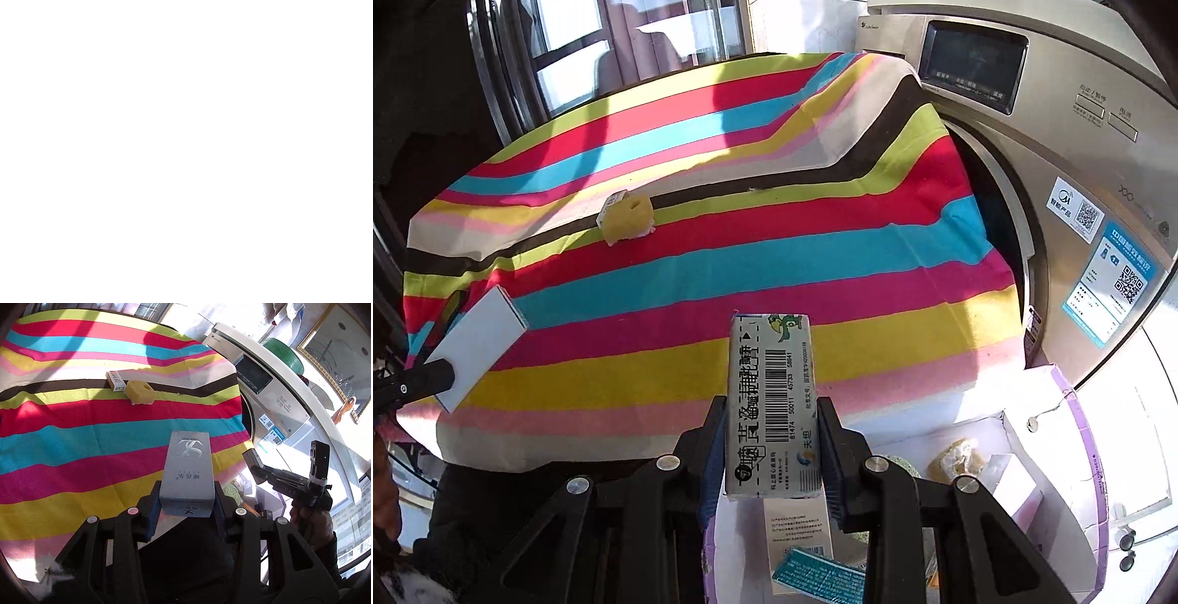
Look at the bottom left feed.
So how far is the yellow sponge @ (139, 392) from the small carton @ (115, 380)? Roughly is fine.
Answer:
roughly 8 cm
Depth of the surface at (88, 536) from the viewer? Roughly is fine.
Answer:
roughly 5 cm
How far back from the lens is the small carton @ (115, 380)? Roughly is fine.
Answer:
roughly 26 cm
